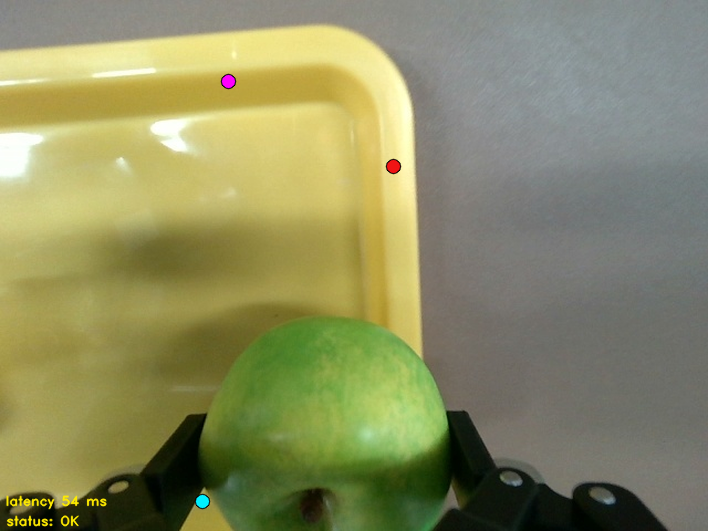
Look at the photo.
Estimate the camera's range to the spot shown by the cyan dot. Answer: About 23.9 centimeters.
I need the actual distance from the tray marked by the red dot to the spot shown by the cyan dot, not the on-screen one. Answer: My estimate is 21.2 centimeters.
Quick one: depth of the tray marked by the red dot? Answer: 16.8 centimeters.
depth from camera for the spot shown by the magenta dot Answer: About 17.1 centimeters from the camera.
